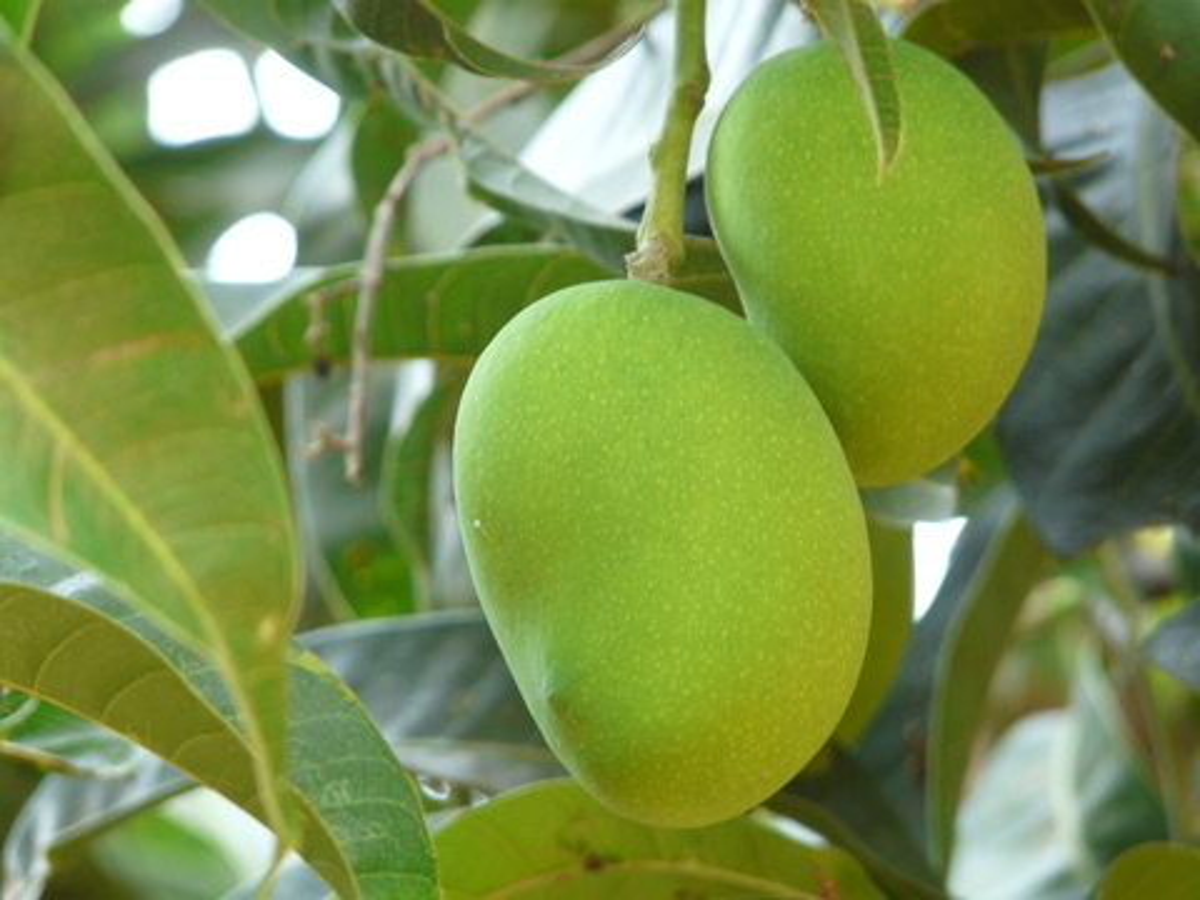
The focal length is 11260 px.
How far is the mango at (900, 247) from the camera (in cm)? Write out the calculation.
Edges: (892, 38), (892, 484)
Physical size ~ 9.3 cm
Apparent size = 484 - 38 = 446 px
Distance = focal length * physical size / apparent size = 11260 * 9.3 / 446 = 234.8 cm
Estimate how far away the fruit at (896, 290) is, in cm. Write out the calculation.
Edges: (894, 39), (891, 483)
Physical size ~ 9.3 cm
Apparent size = sqrt((894 - 891)**2 + (483 - 39)**2) = 444 px
Distance = focal length * physical size / apparent size = 11260 * 9.3 / 444 = 235.9 cm
